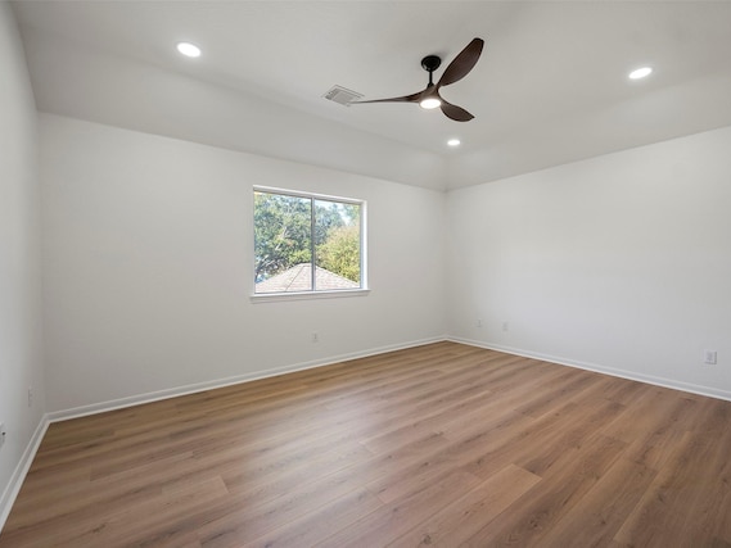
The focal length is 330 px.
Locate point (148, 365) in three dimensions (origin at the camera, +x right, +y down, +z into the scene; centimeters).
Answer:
(-201, 85, 312)

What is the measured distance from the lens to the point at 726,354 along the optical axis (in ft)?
9.69

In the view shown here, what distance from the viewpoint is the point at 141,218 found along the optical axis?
3091mm

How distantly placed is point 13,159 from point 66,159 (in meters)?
0.91

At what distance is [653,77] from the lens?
2.67 metres

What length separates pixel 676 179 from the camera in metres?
3.23

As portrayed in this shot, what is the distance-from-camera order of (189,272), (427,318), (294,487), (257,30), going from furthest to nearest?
(427,318)
(189,272)
(257,30)
(294,487)

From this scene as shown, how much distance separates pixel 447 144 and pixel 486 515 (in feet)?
13.2

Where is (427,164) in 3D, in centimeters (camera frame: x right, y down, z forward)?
(93, -163, 484)

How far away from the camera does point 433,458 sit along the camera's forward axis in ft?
6.93

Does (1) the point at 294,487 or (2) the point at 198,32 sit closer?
(1) the point at 294,487

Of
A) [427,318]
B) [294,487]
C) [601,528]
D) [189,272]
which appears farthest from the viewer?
[427,318]

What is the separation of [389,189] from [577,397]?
3463 mm

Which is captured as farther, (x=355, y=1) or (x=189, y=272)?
(x=189, y=272)

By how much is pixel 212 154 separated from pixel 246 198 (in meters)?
0.52

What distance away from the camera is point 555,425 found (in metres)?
2.51

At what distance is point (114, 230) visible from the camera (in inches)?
117

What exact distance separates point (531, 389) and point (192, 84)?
14.0 feet

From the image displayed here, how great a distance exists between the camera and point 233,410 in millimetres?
2917

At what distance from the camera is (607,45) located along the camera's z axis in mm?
2309

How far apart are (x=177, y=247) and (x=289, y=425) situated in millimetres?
2020

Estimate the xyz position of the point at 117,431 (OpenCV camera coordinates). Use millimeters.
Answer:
(-1887, 1206, 2571)

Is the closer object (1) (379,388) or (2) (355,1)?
(2) (355,1)
